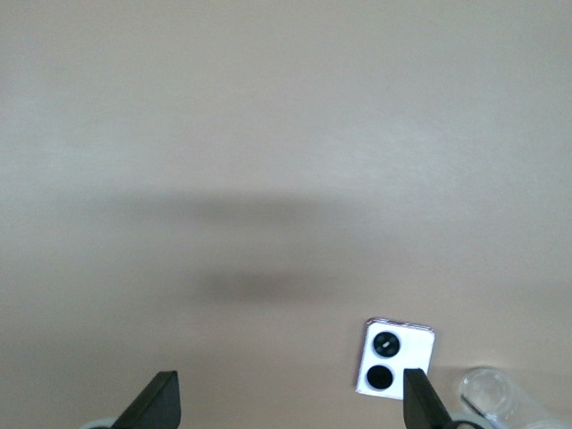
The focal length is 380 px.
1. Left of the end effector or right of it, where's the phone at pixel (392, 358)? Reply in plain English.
Relative to the end effector, the phone at pixel (392, 358) falls on the right.
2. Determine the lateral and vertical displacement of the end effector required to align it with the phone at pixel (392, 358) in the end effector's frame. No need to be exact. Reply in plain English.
In the tool frame, pointing the fingers straight at the phone at pixel (392, 358) calls for a shift of 4 inches to the right and 4 inches down.
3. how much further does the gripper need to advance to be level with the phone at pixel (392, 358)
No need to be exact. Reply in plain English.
The axial distance from the jaws to the phone at pixel (392, 358) is 10 inches.
